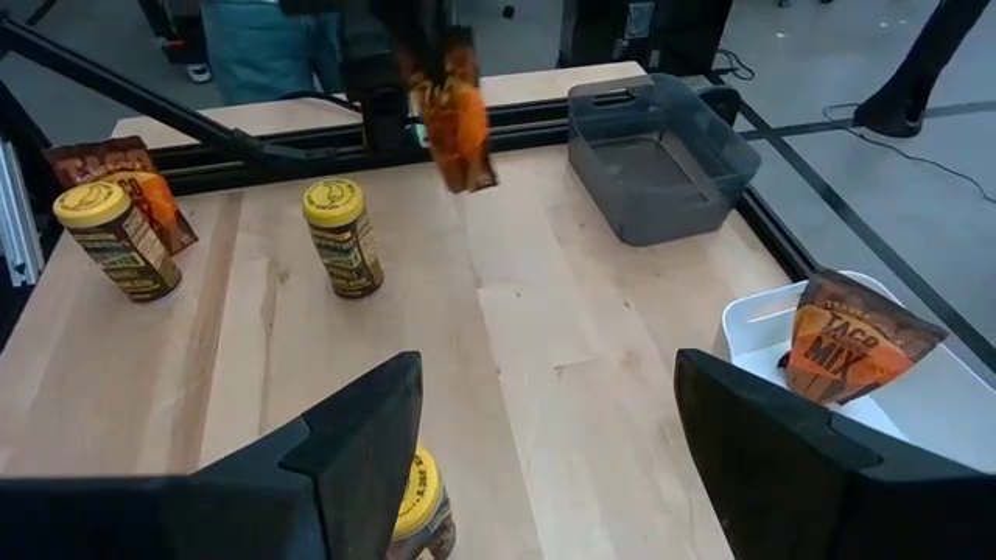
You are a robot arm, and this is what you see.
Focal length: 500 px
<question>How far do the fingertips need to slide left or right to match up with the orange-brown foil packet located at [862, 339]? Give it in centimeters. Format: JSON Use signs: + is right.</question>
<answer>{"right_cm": 23.7}</answer>
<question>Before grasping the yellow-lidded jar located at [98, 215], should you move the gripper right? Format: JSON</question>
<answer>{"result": false}</answer>
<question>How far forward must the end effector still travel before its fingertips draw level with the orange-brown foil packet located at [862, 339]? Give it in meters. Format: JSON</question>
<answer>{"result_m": 0.209}</answer>
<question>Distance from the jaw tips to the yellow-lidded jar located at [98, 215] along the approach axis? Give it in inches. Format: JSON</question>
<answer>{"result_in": 11.5}</answer>
